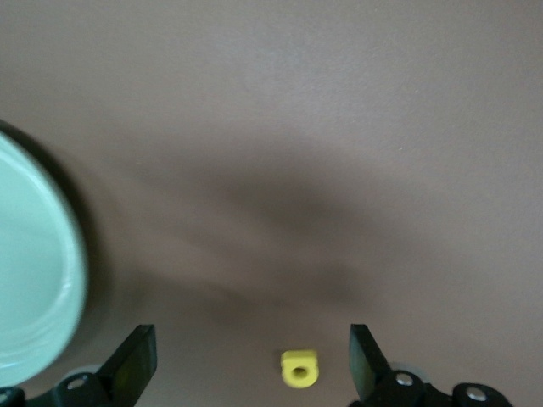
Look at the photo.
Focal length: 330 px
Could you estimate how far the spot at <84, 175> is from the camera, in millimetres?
213 mm.
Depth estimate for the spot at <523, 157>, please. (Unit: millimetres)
193 mm.
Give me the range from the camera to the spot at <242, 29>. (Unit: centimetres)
18.7 cm.
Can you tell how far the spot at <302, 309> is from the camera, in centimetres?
22.6 cm.
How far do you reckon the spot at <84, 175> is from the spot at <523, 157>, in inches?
10.7 in.
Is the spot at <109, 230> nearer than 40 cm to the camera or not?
Yes.
